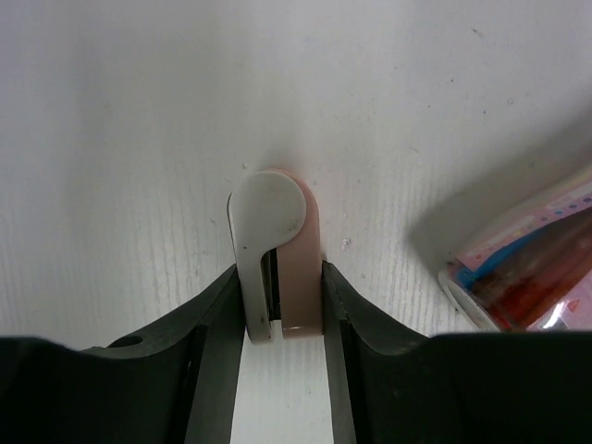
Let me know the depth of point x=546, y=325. 106mm.
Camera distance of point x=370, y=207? 145mm.
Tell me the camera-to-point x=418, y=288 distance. 150mm.
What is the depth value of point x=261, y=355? 156mm.
